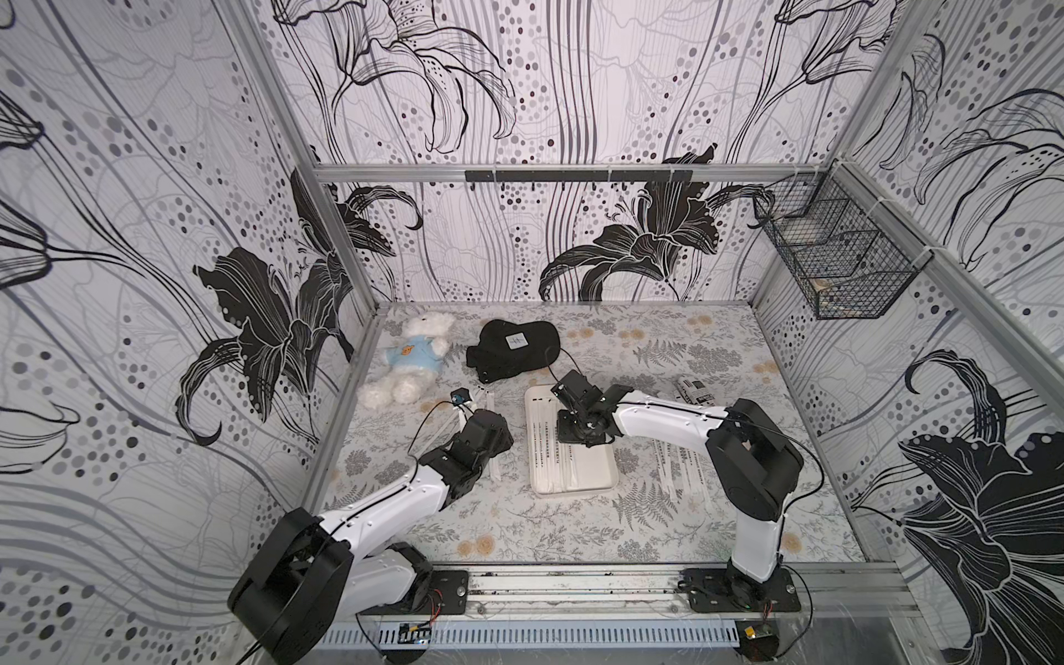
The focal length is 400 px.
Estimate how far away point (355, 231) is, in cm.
107.6
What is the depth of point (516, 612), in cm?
74.1
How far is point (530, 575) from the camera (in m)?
0.783
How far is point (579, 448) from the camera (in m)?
0.933
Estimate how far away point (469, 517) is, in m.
0.850
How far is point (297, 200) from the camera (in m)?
0.909
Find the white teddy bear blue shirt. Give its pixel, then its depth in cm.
(412, 372), 100.2 cm
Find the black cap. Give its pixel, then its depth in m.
(504, 349), 1.087 m
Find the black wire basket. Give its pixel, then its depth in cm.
(836, 242), 90.6 cm
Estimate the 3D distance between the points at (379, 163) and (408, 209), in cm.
12.8
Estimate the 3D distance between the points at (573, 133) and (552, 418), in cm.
65.1
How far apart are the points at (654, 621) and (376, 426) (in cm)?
72.2
